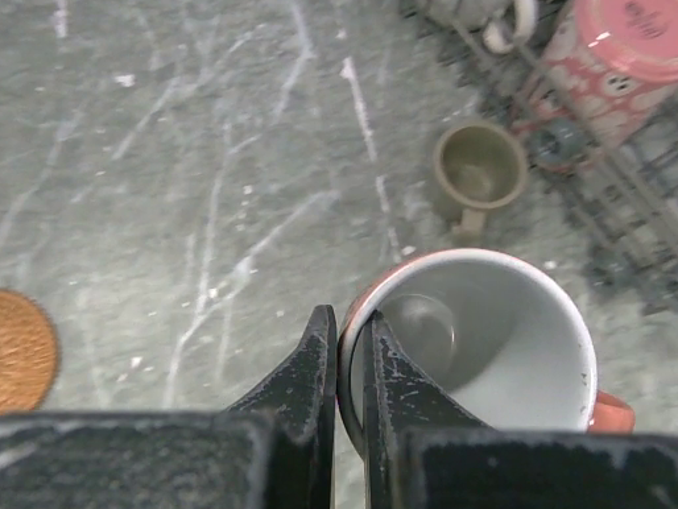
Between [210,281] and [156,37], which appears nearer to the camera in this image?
[210,281]

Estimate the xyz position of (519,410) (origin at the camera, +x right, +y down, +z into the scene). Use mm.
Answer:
(55, 48, 155)

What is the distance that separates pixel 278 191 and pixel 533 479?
14.42 inches

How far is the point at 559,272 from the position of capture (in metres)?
0.390

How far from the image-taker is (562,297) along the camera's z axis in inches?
5.29

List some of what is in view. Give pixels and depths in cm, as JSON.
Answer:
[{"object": "pink mug", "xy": [480, 338], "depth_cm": 17.3}]

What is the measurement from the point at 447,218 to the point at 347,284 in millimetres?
91

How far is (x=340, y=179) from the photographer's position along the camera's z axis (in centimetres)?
40.1

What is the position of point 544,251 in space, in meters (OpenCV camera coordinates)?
(0.160, -0.003, 0.395)

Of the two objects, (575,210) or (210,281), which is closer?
(210,281)

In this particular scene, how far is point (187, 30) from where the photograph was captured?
43.3 cm

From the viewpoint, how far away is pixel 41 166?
0.386m

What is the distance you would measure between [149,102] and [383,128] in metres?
0.185

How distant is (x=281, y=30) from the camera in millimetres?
440

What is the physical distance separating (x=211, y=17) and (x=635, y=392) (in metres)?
0.447

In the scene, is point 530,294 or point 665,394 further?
point 665,394

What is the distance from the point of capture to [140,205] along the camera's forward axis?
382 mm

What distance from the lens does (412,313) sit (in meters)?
0.183
